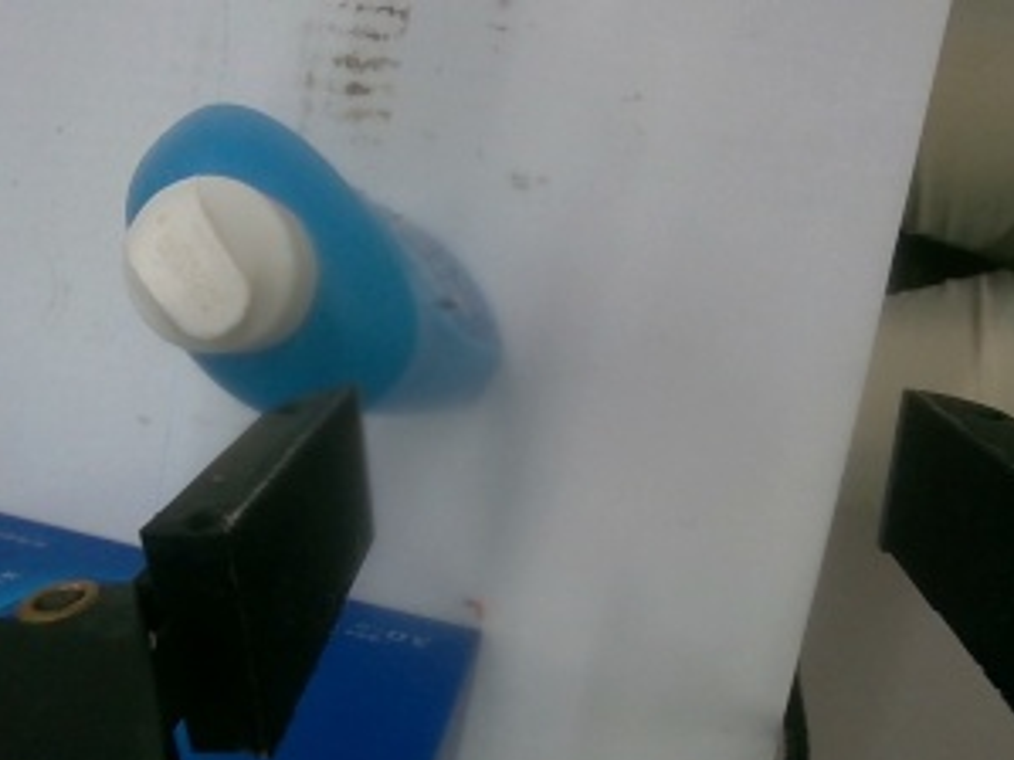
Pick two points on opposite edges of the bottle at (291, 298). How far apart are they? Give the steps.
Actual size ≈ 5.1 cm
Edge pixels: (224, 387), (366, 201)
Size in the image = √((366 - 224)² + (387 - 201)²) = 234 px
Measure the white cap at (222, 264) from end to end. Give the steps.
Actual size ≈ 3.2 cm
Edge pixels: (222, 178), (222, 351)
Size in the image = 351 - 178 = 173 px
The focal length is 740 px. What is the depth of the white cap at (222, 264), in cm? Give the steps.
Depth = focal length · actual size / size in the image = 740 · 3.2 / 173 = 13.7 cm
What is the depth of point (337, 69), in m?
0.32
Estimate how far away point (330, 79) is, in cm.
31.7
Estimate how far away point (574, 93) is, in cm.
31.4
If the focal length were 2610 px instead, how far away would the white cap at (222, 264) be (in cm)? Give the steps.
Depth = focal length · actual size / size in the image = 2610 · 3.2 / 173 = 48.3 cm
